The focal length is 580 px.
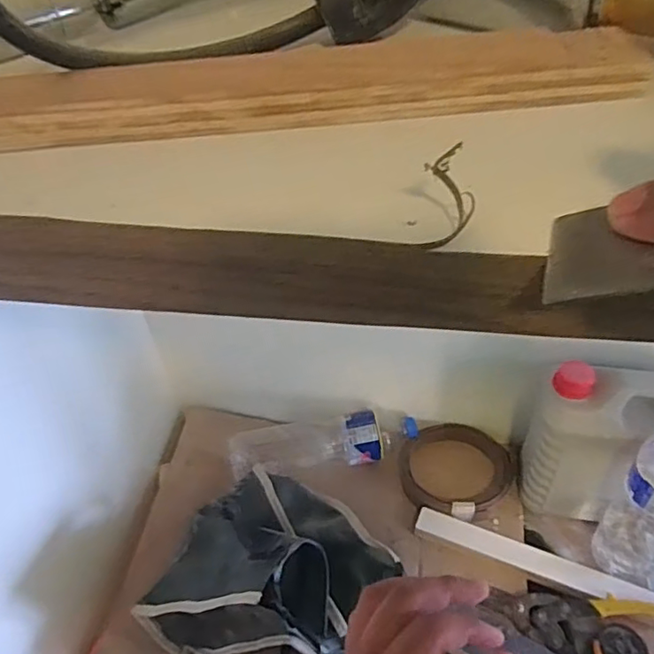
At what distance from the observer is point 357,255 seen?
0.671ft

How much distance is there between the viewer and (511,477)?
2.727 feet

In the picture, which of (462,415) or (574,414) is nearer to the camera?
(574,414)

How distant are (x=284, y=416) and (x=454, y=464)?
0.282 m

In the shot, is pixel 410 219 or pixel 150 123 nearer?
pixel 410 219

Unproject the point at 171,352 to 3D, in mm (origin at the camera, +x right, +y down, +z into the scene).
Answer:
(-237, 41, 889)

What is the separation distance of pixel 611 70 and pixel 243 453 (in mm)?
680

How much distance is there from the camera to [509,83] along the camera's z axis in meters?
0.264

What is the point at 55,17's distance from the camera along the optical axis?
1.215 feet

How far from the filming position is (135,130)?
0.272 meters

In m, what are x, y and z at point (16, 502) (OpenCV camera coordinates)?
(-0.334, 0.190, 0.615)

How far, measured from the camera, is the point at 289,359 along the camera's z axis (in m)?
0.926

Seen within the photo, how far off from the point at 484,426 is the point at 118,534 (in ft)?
1.795

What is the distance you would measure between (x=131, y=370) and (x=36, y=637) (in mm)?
352

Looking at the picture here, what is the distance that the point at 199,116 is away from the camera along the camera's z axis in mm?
267

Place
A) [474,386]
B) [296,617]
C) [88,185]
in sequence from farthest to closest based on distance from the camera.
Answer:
[474,386] → [296,617] → [88,185]

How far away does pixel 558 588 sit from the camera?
2.326 feet

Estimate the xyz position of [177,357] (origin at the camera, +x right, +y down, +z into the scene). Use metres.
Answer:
(-0.230, 0.049, 0.896)

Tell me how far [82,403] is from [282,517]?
0.292 meters

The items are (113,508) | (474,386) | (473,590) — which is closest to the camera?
(473,590)

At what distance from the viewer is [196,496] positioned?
33.10 inches

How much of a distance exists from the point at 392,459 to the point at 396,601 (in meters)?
0.581

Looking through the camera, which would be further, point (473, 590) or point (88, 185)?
point (473, 590)
